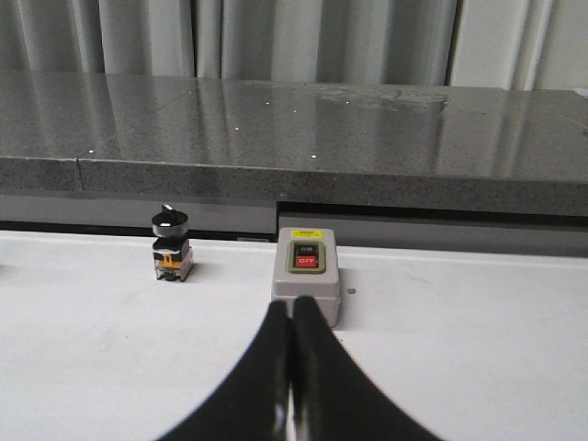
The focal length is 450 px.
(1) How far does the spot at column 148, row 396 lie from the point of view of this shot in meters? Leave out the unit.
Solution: 0.330
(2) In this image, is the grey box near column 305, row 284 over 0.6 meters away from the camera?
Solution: No.
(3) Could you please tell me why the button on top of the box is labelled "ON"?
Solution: It's actually labelled "OFF".
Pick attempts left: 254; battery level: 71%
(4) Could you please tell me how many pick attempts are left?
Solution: There are 254 pick attempts left.
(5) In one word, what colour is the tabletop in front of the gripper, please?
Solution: White
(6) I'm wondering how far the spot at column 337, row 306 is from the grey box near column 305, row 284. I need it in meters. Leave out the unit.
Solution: 0.036
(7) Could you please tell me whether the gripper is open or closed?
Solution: The gripper is closed.
